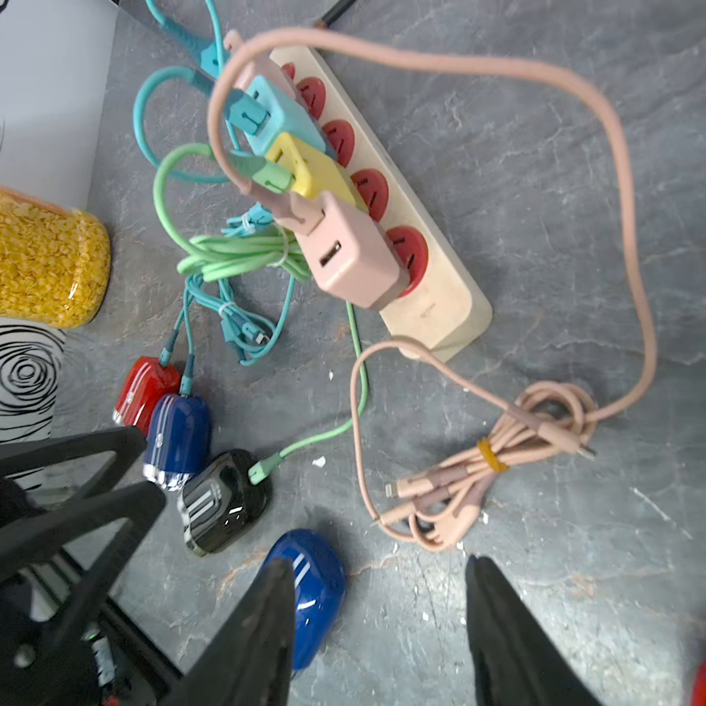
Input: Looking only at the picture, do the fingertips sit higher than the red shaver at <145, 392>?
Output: No.
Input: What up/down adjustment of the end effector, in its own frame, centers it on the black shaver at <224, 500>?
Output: Move the gripper 11.6 cm down.
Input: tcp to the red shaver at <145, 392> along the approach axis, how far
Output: 22.8 cm more.
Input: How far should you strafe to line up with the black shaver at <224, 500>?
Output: That's 10.6 cm to the left.
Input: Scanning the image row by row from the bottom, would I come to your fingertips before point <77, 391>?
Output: Yes.
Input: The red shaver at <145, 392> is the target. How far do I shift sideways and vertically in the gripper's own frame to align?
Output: The gripper should go 20.4 cm to the left and 9.5 cm down.
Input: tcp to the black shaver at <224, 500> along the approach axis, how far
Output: 13.4 cm from the fingertips.
